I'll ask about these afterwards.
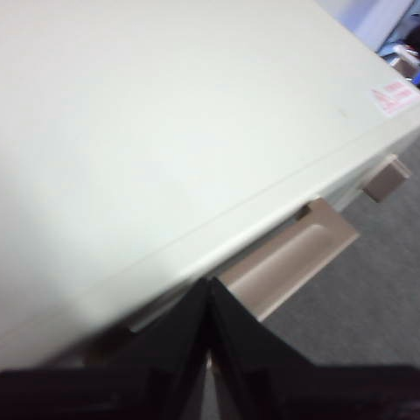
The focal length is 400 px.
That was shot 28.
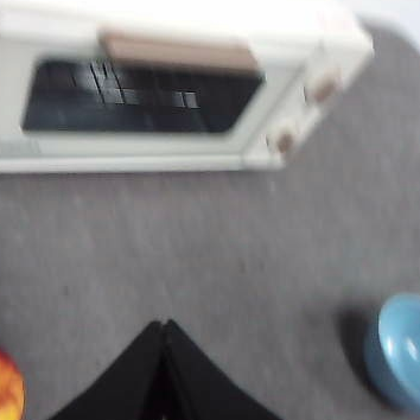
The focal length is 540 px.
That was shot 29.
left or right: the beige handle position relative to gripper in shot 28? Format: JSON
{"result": "right"}
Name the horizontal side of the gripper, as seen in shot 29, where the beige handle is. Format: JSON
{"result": "left"}
